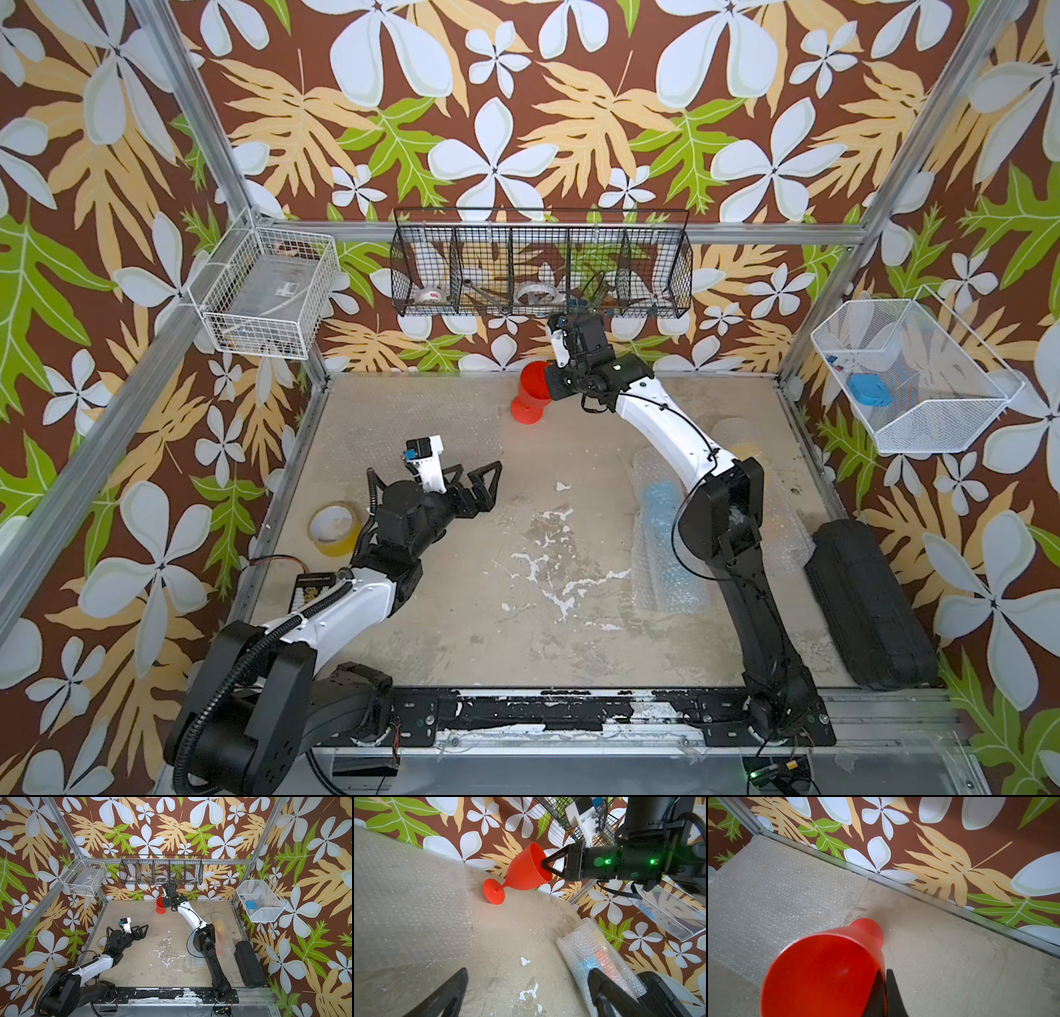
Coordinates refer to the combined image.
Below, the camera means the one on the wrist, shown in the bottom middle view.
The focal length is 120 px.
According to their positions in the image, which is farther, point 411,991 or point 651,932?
point 651,932

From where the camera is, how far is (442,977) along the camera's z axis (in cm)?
20.4

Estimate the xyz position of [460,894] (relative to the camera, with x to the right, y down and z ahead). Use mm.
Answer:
(-185, -26, 329)

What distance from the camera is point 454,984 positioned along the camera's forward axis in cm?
7.8

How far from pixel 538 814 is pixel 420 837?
1.226ft

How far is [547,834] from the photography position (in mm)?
491

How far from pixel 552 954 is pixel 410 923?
1.198ft

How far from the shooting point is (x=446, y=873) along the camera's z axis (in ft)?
1.132

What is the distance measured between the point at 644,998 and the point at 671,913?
0.360m

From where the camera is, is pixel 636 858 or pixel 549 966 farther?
pixel 549 966

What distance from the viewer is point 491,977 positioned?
0.822ft

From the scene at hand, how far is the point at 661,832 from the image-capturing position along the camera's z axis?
171mm

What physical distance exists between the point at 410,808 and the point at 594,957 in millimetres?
634

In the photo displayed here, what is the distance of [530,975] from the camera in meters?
0.307

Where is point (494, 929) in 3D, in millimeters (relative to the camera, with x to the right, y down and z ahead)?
(-94, 60, 329)

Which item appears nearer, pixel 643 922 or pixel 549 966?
pixel 549 966

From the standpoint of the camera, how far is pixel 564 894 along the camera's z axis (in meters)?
0.847
